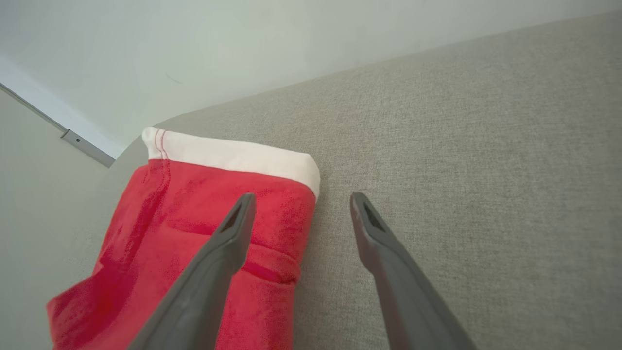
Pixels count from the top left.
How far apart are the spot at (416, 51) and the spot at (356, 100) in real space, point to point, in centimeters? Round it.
23 centimeters or so.

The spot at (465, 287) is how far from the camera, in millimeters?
96 millimeters.

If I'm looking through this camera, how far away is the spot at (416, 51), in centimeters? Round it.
The spot at (416, 51) sits about 36 centimeters away.

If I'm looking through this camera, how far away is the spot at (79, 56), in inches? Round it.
Estimated at 21 inches.

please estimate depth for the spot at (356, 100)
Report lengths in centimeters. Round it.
I'd say 20 centimeters.

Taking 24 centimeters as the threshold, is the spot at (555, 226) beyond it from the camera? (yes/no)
No.

